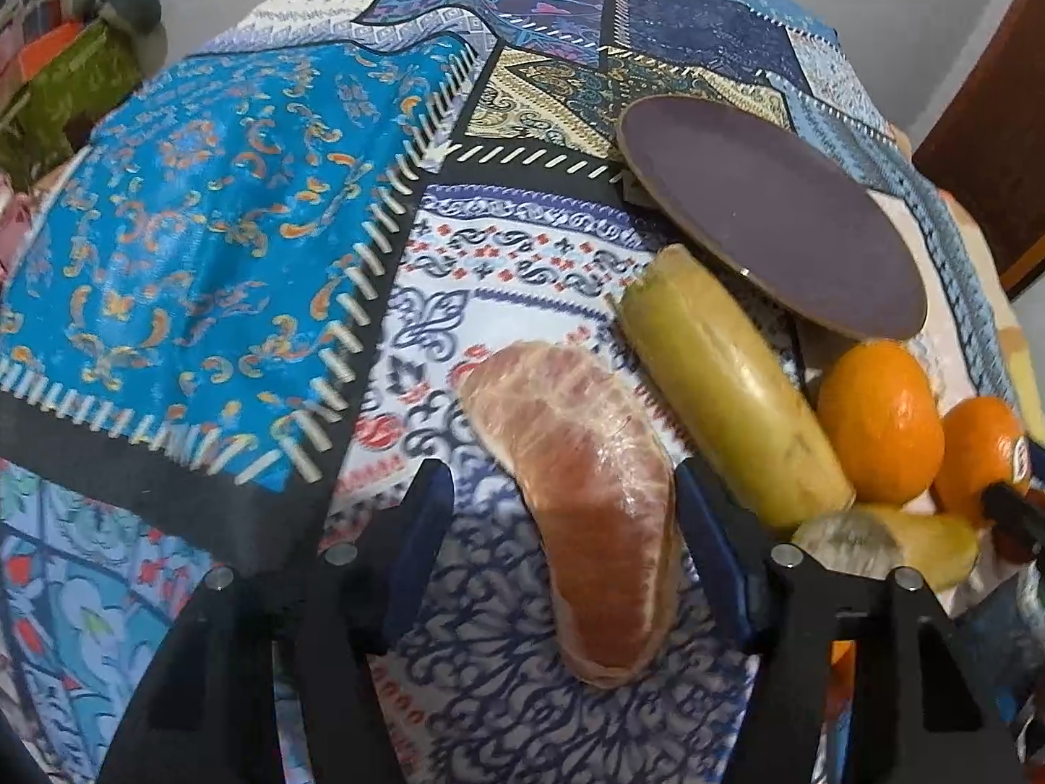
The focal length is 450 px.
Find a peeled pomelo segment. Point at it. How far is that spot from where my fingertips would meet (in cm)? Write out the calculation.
Where the fingertips would meet: at (561, 470), depth ≈ 13.1 cm
Peeled pomelo segment: at (587, 503), depth ≈ 10.5 cm
Ahead = object depth - fingertip depth = 10.5 - 13.1 = -2.6 cm
Right of the fingertips ≈ 0.6 cm
Down from the fingertips ≈ 0.2 cm
Distance = √(ahead² + right² + down²) = √((-2.6)² + 0.6² + 0.2²) = 2.7 cm
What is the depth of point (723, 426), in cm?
12.6
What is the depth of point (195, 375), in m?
0.107
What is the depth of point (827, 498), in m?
0.112
